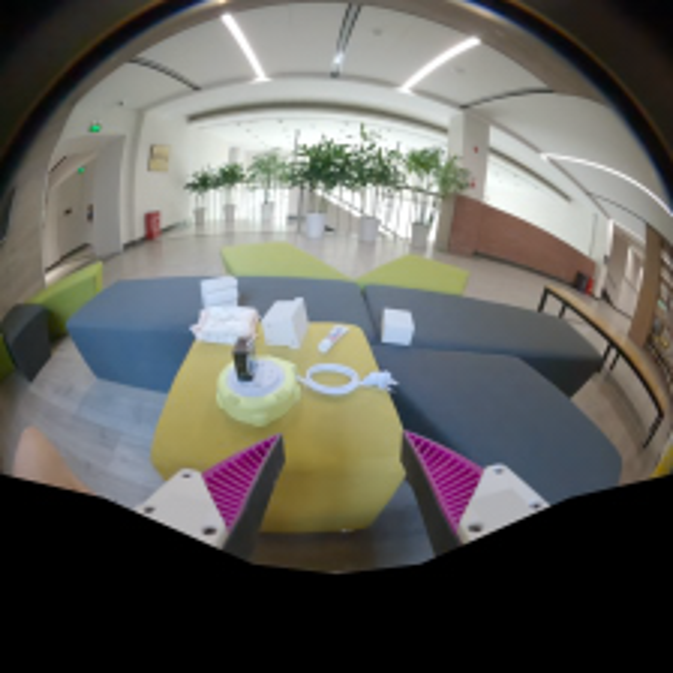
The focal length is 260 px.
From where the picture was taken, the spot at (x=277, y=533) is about 0.49 metres away.
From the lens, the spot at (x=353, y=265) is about 3.05 metres away.
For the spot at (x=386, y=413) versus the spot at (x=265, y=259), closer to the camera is the spot at (x=386, y=413).
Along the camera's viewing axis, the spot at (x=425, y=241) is 4.58 metres out.
